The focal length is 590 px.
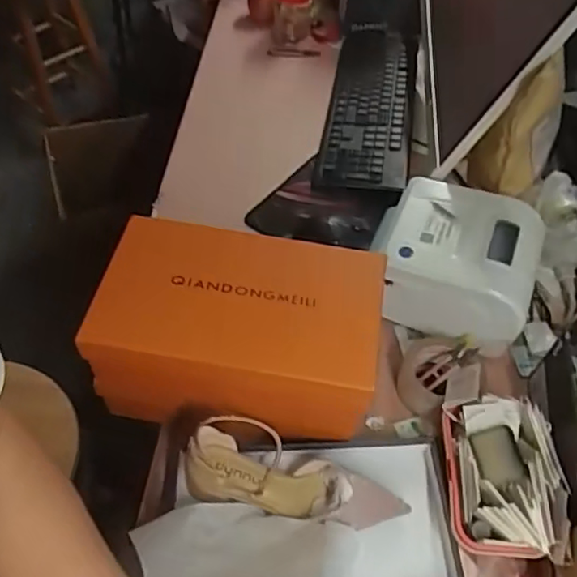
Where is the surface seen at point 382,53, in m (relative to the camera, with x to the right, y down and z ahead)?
(0.176, -0.442, 1.105)

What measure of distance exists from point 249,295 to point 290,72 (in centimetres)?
69.4

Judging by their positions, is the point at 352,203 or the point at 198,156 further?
the point at 198,156

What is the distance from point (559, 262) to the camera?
2.731 feet

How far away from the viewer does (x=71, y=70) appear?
185.7 cm

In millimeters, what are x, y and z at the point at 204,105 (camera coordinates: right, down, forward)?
(-174, -378, 1214)

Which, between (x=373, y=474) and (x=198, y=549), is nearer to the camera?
(x=198, y=549)

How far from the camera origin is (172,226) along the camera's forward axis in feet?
2.083

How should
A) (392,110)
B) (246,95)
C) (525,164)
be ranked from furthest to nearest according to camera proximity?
1. (246,95)
2. (392,110)
3. (525,164)

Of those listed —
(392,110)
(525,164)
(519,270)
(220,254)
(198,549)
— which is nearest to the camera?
(198,549)

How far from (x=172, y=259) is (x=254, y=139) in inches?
25.07

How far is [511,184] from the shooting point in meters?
0.875

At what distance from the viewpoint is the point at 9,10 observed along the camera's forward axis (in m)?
1.579

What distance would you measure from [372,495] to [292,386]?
165 millimetres

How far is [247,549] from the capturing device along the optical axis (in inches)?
22.05

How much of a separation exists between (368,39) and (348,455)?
81.6 centimetres

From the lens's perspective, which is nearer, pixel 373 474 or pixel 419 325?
pixel 373 474

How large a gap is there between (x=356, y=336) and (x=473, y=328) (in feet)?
0.745

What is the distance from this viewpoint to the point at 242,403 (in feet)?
2.014

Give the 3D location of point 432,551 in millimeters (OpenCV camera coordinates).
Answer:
(150, 274, 613)

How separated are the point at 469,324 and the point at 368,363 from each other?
23.0 cm

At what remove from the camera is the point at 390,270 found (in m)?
0.717

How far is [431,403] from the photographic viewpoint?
2.278 ft
